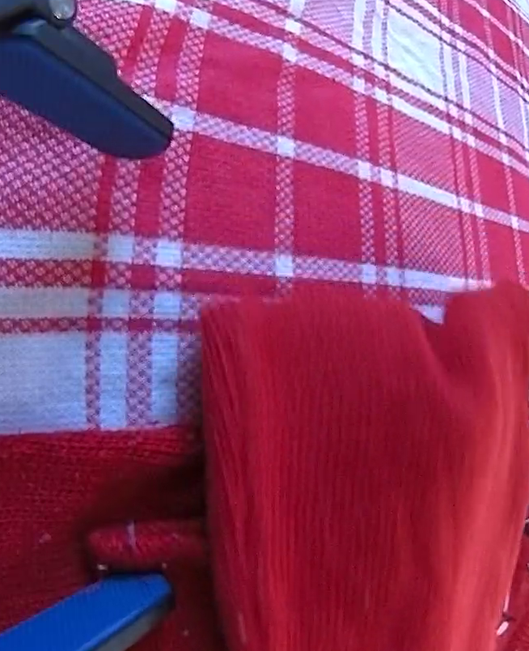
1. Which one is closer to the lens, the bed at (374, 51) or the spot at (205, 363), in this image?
The spot at (205, 363)
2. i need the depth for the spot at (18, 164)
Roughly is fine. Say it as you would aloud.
Eleven centimetres
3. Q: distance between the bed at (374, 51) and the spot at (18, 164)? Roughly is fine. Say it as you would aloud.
Sixteen centimetres
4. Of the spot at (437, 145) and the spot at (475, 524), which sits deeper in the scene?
The spot at (437, 145)
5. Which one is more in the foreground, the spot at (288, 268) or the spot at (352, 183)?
The spot at (288, 268)
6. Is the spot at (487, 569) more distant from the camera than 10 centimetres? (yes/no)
Yes
